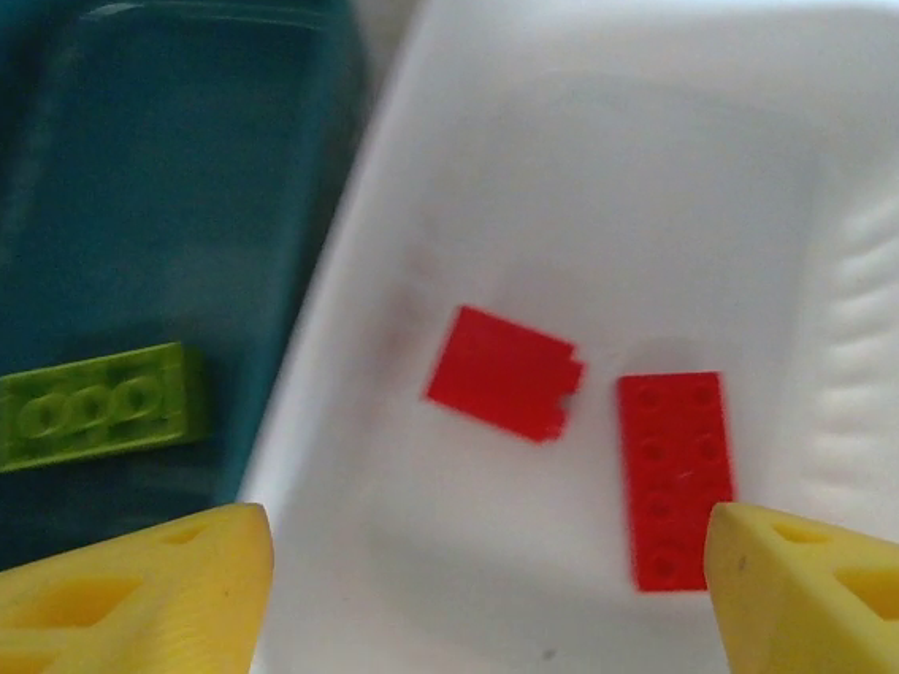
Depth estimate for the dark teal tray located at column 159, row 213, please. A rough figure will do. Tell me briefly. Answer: Estimated at 25 centimeters.
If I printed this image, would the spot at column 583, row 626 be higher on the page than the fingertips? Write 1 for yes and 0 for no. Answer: 0.
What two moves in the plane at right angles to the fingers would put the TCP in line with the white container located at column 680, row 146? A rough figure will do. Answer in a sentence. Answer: Correction is 7 centimeters to the right and 2 centimeters up.
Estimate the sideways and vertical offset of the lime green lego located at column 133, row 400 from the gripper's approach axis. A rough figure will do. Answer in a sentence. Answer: To center the lime green lego located at column 133, row 400 on the tool axis, the gripper moves 12 centimeters to the left and 5 centimeters down.
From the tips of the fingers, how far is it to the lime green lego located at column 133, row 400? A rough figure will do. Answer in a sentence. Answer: The lime green lego located at column 133, row 400 is 16 centimeters away.
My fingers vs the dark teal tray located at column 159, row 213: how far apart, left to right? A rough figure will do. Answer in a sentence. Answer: It's 13 centimeters to the left.
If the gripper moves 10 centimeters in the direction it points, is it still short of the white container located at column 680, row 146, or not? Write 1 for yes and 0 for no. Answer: 1
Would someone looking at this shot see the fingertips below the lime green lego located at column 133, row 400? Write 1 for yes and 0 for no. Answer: 1.
